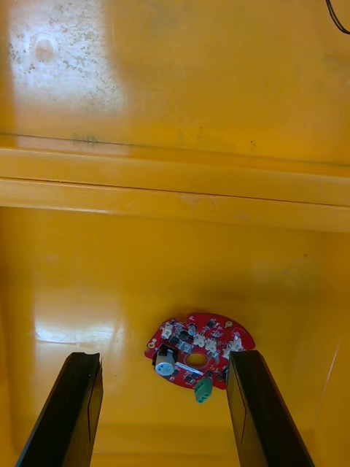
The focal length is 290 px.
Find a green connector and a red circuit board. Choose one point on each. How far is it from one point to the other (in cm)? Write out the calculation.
Green connector: pixel (204, 388), depth ≈ 25.5 cm
Red circuit board: pixel (215, 338), depth ≈ 23.7 cm
Difference across the image ≈ 5.3 cm
Depth difference = 25.5 - 23.7 = 1.8 cm
Straight-line distance = √(difference across the image² + depth difference²) = √(5.3² + 1.8²) = 5.6 cm
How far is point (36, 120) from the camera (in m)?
0.198
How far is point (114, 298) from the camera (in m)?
0.241
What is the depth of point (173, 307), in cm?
24.5
